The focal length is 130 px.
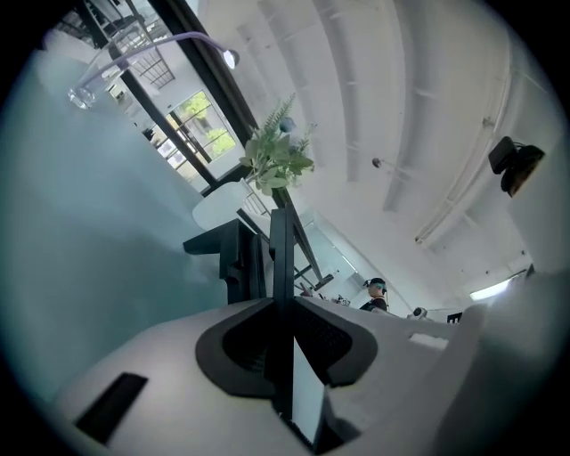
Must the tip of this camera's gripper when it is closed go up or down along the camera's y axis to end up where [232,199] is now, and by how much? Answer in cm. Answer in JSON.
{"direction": "up", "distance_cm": 11.0}

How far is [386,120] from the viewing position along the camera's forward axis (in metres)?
1.775

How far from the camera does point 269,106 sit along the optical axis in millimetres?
3984

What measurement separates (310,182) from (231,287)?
496.6 cm

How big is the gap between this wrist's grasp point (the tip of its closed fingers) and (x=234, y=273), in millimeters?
65

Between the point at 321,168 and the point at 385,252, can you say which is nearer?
the point at 385,252

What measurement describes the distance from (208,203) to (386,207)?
4.053m

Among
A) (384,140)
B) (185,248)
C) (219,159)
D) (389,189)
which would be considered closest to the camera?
(185,248)

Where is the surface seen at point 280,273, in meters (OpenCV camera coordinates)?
(-0.004, 0.038, 0.109)

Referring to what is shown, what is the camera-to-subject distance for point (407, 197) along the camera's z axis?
93.81 inches

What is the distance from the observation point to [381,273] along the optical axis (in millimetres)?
2664

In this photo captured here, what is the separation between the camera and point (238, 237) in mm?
139

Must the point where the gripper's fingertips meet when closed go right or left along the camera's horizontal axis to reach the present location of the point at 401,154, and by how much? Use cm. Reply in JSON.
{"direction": "right", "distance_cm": 219.8}

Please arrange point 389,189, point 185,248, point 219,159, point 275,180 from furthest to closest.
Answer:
1. point 219,159
2. point 389,189
3. point 275,180
4. point 185,248

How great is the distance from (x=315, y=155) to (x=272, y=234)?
5.305m

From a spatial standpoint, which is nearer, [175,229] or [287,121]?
[175,229]

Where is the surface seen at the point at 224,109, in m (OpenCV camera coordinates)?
(-0.178, -0.352, 0.303)

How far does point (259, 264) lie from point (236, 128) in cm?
43.1

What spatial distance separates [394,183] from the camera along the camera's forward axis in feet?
7.964

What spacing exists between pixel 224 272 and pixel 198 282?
6.1 centimetres

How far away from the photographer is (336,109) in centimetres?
251.7

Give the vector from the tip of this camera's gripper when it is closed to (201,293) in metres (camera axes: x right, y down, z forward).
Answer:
(-0.113, 0.029, 0.034)

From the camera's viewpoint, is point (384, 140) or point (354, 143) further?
point (354, 143)

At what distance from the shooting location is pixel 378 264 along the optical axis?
109.38 inches

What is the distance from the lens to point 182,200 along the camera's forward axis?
22.9 cm

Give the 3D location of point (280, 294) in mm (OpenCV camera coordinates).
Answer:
(-4, 54, 103)

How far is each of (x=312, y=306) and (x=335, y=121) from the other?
13.606 feet
